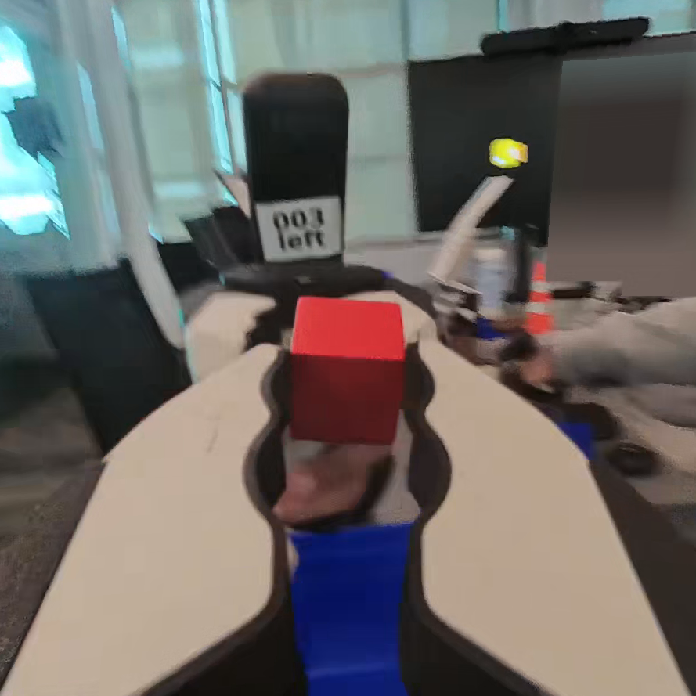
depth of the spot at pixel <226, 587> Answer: Approx. 0.07 m
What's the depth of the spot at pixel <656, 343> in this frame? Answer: Approx. 1.13 m
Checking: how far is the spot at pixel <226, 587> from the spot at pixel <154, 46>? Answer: Approx. 5.83 m
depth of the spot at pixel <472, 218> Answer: Approx. 2.46 m
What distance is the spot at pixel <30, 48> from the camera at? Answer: Approx. 4.89 m
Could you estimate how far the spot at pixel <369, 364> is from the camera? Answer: Approx. 0.13 m
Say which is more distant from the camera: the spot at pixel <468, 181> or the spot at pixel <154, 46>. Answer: The spot at pixel <154, 46>
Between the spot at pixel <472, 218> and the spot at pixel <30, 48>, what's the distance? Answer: Approx. 4.09 m
